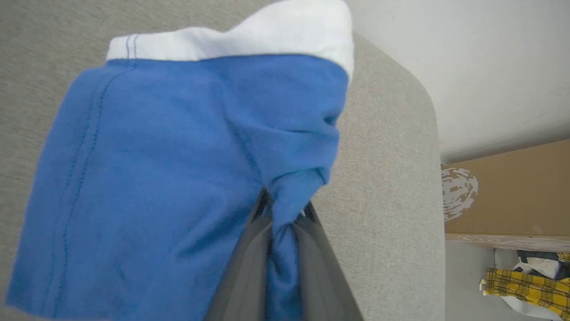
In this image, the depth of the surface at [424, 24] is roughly 381 millimeters.
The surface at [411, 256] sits 238 millimeters from the camera.
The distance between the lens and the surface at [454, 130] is 612 millimeters.
